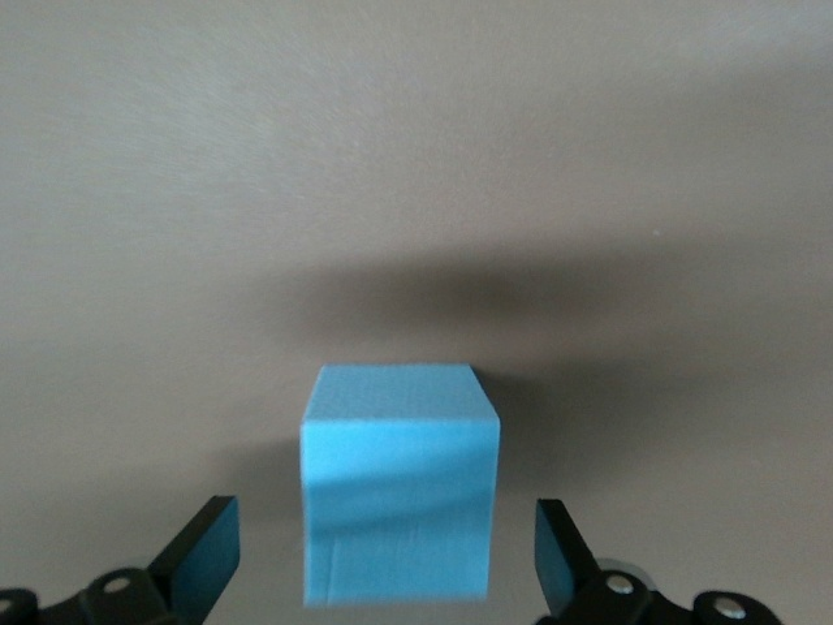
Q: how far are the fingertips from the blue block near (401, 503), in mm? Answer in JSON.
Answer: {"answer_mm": 23}
